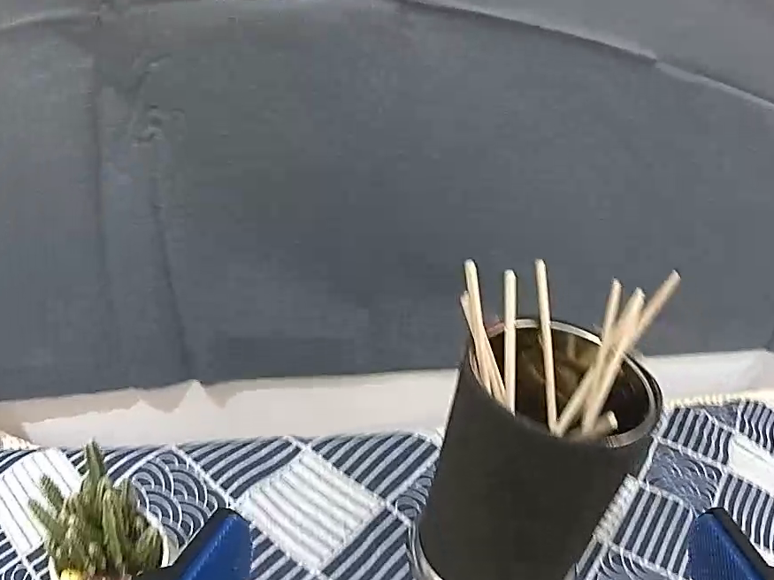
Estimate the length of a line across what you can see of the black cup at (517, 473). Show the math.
True span ~ 9.3 cm
Edge pixels: (442, 445), (606, 508)
Apparent span = sqrt((606 - 442)**2 + (508 - 445)**2) = 176 px
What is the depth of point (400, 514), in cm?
37.4
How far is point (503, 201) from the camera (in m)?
0.41
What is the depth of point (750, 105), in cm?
41.2
